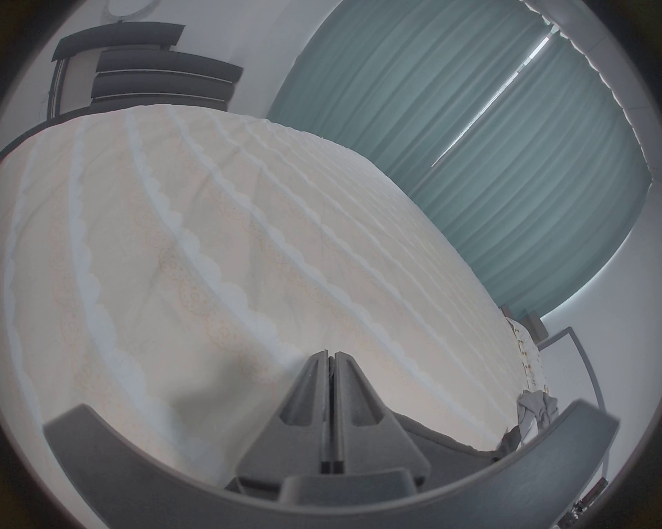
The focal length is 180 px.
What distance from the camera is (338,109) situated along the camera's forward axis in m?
1.19

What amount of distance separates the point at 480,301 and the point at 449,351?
54.9 centimetres

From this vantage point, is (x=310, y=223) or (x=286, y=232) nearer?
(x=286, y=232)

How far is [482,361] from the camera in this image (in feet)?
0.92

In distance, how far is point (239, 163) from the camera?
21.1cm

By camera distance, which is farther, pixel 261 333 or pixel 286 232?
pixel 286 232

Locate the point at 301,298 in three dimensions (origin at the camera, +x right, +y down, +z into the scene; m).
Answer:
(-0.023, 0.028, 0.143)

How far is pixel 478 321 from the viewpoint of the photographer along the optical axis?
407 mm

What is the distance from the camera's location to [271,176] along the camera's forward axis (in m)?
0.24

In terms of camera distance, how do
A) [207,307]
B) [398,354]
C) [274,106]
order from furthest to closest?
[274,106] → [398,354] → [207,307]

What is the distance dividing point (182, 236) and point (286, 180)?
0.18 metres

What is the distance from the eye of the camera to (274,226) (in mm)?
178

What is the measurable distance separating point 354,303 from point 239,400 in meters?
0.13

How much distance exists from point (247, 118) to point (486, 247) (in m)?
1.55

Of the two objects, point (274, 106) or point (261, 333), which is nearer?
point (261, 333)

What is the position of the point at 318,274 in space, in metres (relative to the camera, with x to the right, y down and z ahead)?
(-0.011, 0.009, 0.172)

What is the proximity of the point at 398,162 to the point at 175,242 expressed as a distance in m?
1.43

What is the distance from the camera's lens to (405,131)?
1.04 meters

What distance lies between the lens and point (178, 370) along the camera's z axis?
0.223 ft

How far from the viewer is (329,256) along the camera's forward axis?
19.7cm

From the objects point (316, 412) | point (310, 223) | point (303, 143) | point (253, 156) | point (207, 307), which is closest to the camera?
point (316, 412)

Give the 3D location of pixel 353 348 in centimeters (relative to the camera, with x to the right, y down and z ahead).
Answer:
(2.0, 7.0, 14.1)

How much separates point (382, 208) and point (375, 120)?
3.848ft
